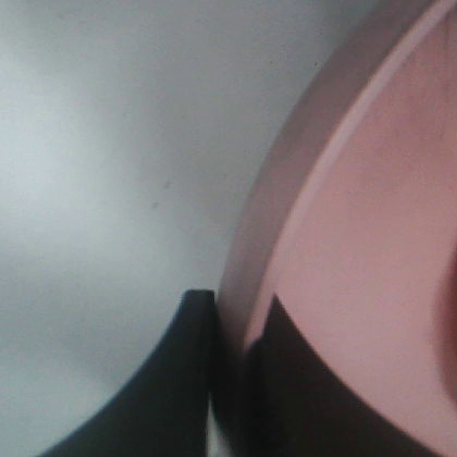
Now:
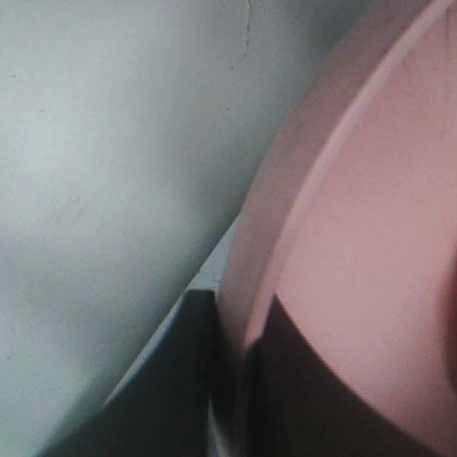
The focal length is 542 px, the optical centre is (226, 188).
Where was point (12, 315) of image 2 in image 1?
hidden
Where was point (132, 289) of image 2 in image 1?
hidden
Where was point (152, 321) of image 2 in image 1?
hidden
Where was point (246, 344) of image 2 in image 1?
on the gripper
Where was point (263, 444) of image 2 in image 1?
on the gripper
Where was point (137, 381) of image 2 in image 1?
on the gripper
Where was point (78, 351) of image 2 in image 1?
hidden
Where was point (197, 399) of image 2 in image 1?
on the gripper
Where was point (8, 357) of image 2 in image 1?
hidden
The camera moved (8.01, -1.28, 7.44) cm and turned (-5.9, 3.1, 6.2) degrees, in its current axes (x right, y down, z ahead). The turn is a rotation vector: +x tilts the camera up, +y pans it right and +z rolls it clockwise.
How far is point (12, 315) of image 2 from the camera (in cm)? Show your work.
Match in image 1: hidden, so can't triangulate
Estimated depth ~ 20.9 cm
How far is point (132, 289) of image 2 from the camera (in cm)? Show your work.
Match in image 1: hidden, so can't triangulate
Estimated depth ~ 23.5 cm
